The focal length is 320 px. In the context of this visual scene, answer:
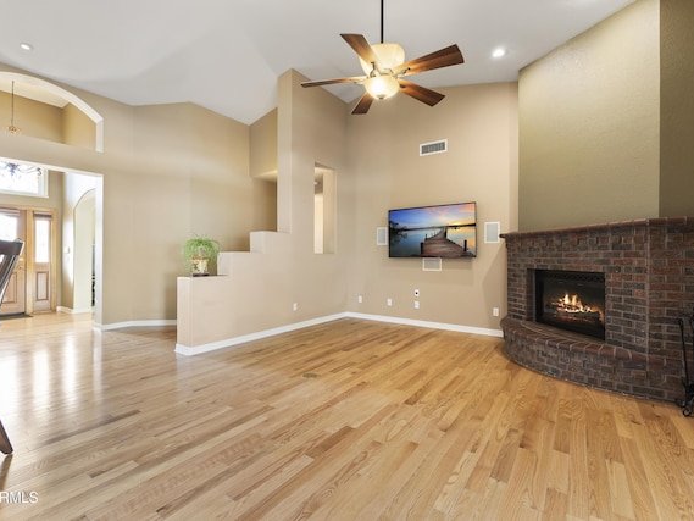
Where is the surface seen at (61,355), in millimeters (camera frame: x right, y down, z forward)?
(-3442, 1147, 3851)

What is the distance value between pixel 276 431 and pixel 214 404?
70cm

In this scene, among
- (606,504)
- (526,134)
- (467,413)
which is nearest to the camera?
(606,504)

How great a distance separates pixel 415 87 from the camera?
325 centimetres

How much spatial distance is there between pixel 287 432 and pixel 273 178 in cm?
562

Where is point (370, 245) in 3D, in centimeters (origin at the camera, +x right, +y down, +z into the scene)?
(44, -28, 614)

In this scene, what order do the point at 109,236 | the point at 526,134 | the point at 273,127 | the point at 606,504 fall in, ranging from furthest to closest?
the point at 273,127
the point at 109,236
the point at 526,134
the point at 606,504

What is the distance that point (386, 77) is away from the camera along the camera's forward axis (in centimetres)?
296

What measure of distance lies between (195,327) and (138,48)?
3.80 meters

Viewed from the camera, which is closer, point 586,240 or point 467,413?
point 467,413

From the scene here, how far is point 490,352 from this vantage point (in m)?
4.11

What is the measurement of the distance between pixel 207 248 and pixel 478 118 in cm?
447

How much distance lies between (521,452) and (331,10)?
4800mm

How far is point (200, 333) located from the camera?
398cm

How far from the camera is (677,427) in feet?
7.59

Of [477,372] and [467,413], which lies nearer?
[467,413]

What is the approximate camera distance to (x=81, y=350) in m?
4.07

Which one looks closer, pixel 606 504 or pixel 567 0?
pixel 606 504

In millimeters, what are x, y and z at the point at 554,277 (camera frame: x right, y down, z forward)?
(2521, 208, 3992)

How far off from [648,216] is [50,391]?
5591 mm

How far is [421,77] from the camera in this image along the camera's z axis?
5080mm

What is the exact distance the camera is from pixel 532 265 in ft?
13.4

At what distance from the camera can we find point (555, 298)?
3.96 m
